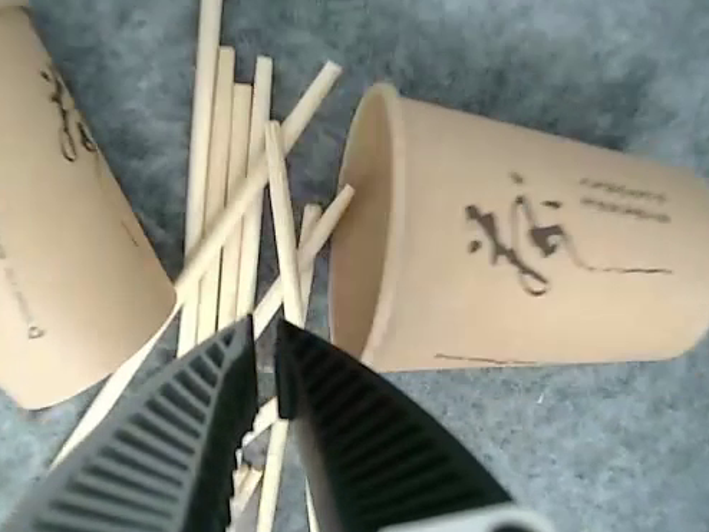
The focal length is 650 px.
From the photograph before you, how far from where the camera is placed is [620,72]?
0.628ft

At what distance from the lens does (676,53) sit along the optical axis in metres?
0.191

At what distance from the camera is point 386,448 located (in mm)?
95

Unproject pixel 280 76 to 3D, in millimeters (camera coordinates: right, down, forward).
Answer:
(-21, -53, 180)

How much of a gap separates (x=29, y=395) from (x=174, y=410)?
87 millimetres

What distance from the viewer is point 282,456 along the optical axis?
221mm

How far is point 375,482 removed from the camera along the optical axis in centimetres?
8.8

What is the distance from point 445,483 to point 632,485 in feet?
0.609

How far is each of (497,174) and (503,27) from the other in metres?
0.053

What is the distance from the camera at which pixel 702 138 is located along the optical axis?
0.202 meters

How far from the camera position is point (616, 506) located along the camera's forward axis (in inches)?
9.68

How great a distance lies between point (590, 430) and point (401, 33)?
150 millimetres

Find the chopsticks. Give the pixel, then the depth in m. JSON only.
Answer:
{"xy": [221, 129], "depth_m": 0.177}

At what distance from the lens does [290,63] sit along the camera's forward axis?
17.9 cm

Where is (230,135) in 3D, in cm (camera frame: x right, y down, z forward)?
(-3.5, -3.6, 17.9)
